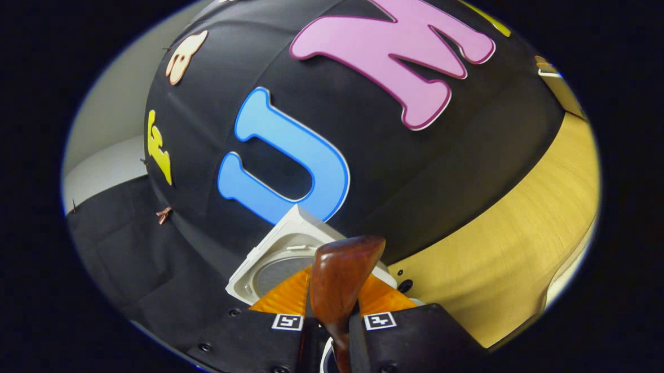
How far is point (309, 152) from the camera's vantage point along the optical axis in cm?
33.1

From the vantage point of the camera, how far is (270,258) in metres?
0.193

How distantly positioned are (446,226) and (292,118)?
0.484 metres

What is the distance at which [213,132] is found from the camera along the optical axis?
347 millimetres

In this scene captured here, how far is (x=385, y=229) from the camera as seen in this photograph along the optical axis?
0.421 metres

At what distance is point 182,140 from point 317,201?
45.6cm

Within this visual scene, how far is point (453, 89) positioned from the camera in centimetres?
22.4

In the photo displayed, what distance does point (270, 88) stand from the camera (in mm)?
282

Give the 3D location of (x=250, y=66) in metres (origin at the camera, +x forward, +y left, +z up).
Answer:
(0.264, 0.168, 0.285)

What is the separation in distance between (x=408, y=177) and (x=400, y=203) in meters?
0.076

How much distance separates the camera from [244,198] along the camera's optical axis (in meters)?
0.400

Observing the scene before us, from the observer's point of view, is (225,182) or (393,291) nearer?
(393,291)

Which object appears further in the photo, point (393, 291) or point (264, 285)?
point (264, 285)

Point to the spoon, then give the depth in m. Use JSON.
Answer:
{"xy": [337, 284], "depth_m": 0.071}

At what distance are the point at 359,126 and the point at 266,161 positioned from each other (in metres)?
0.203

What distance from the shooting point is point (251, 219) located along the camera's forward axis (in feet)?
1.405

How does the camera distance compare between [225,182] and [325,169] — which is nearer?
[325,169]

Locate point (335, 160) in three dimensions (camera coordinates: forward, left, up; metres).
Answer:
(0.333, -0.007, 0.056)
